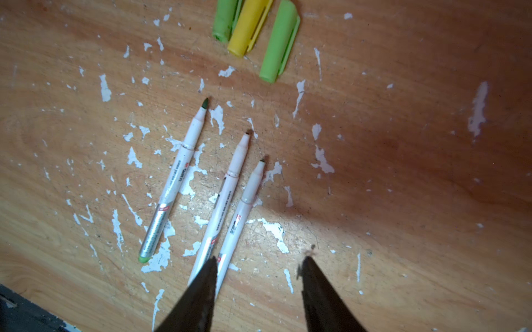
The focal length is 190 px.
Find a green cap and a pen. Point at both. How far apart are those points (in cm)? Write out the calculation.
Green cap: at (287, 20), depth ~ 11.1 cm
Pen: at (183, 157), depth ~ 13.4 cm
Gap across the image ~ 10.4 cm
Depth gap = 13.4 - 11.1 = 2.3 cm
Distance = sqrt(gap across the image**2 + depth gap**2) = sqrt(10.4**2 + 2.3**2) = 10.7 cm
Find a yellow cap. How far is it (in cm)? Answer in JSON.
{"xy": [237, 46], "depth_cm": 11.9}
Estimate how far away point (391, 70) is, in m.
0.113
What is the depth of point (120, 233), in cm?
16.6
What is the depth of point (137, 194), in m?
0.157
